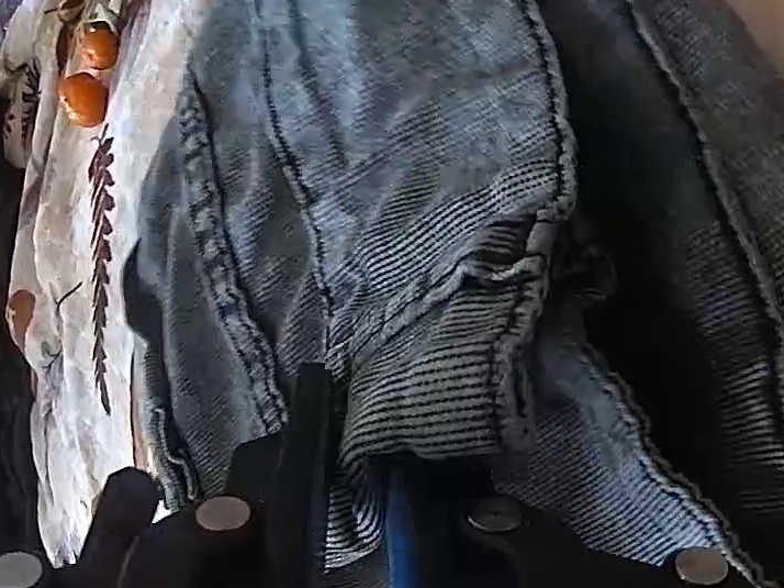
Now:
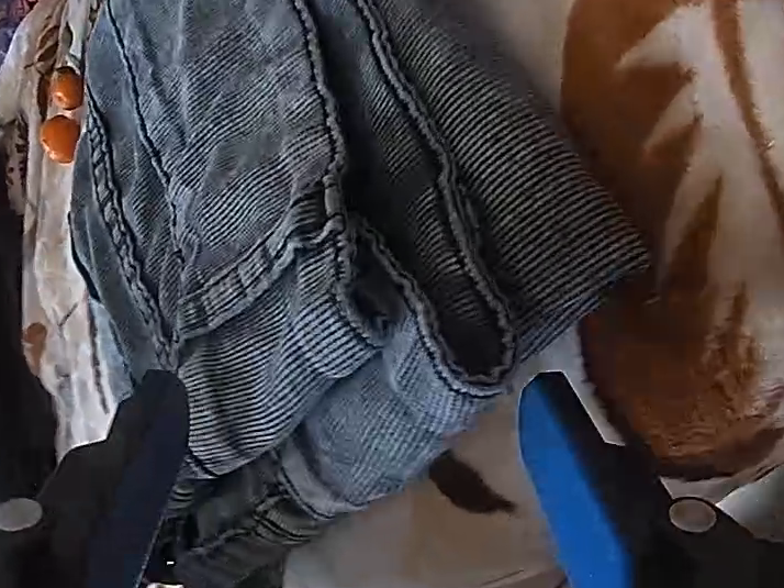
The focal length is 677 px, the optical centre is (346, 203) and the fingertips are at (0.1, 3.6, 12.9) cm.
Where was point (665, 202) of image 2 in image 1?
out of view
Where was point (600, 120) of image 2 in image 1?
out of view
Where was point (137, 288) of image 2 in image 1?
[240, 323]
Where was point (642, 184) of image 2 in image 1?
out of view
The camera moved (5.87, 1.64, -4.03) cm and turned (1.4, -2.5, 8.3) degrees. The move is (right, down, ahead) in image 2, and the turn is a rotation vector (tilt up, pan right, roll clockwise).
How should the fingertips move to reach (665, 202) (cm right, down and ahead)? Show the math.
Same point in image 1: out of view, so can't triangulate
Depth by eye ≈ 11.1 cm
Right of the camera ≈ 5.7 cm
Down from the camera ≈ 0.0 cm
From the fingertips = (right, down, depth) − fingertips = (5.7, 0.0, 11.1) − (0.1, 3.6, 12.9) = (5.6, -3.6, -1.8) cm
Between the fingers? no
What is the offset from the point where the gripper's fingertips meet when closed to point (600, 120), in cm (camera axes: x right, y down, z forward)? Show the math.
Same point in image 1: out of view, so can't triangulate
Depth by eye ≈ 12.0 cm
Right of the camera ≈ 4.8 cm
Down from the camera ≈ -1.6 cm
From the fingertips = (right, down, depth) − fingertips = (4.8, -1.6, 12.0) − (0.1, 3.6, 12.9) = (4.7, -5.2, -0.9) cm
Between the fingers? no
